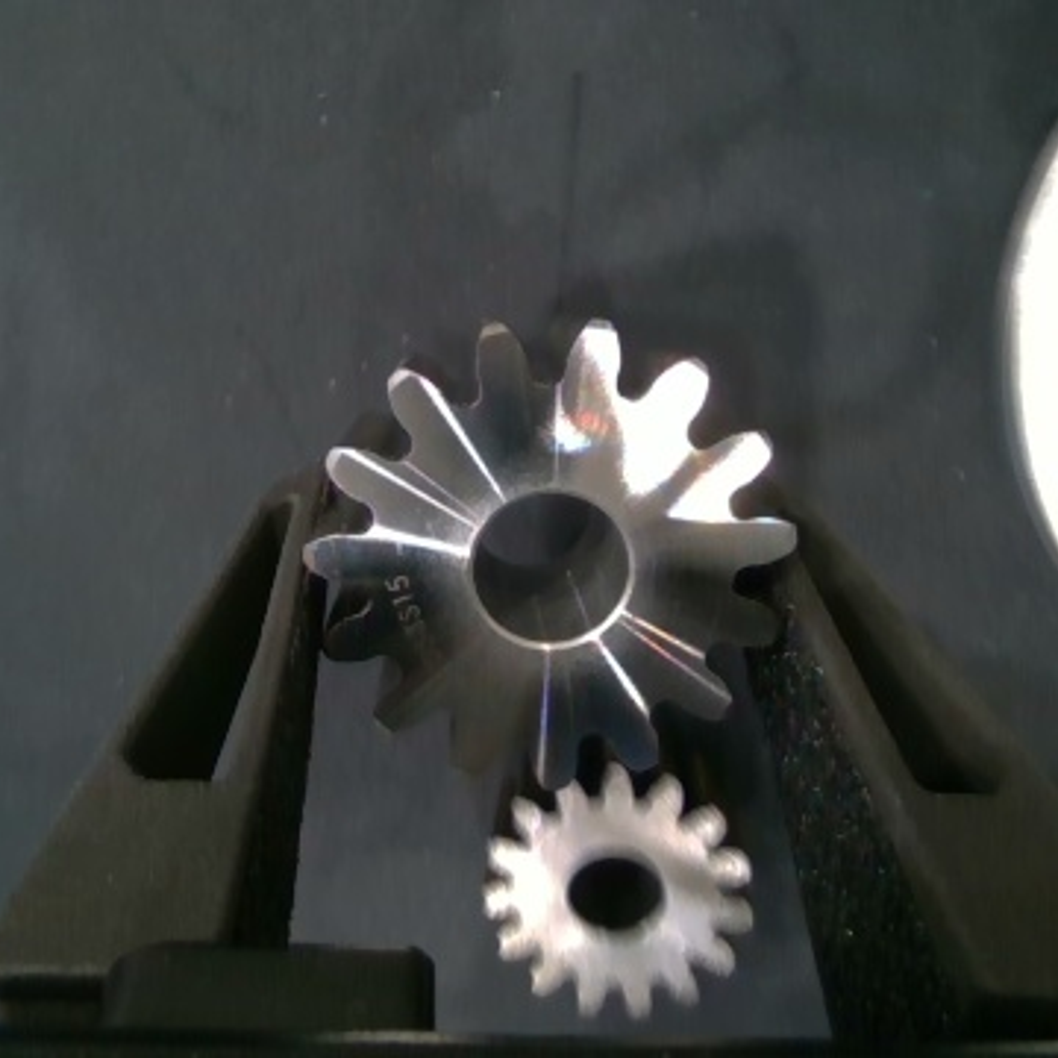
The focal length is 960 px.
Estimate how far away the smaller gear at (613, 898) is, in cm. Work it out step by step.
Actual span ~ 4.1 cm
Edge pixels: (499, 941), (736, 853)
Span in pixels = sqrt((736 - 499)**2 + (941 - 853)**2) = 253 px
Depth = focal length * actual span / span in pixels = 960 * 4.1 / 253 = 15.6 cm
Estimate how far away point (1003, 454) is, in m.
0.15
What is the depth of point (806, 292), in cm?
15.4
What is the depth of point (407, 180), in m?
0.16
